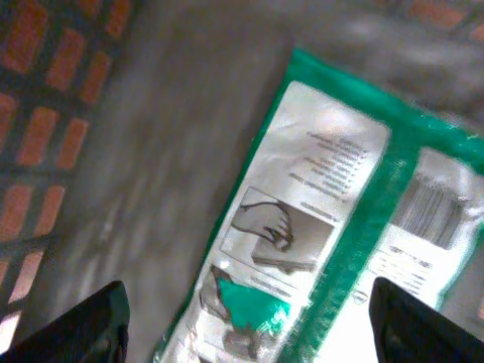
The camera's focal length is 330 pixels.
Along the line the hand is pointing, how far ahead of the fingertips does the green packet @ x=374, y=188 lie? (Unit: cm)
8.5 centimetres

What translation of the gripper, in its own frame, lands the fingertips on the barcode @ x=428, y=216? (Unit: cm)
9.6 centimetres right, 2.1 centimetres down and 7.9 centimetres forward

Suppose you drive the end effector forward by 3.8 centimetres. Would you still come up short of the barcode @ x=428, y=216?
yes

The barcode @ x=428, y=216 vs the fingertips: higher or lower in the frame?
higher

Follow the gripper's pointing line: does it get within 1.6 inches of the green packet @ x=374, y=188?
no

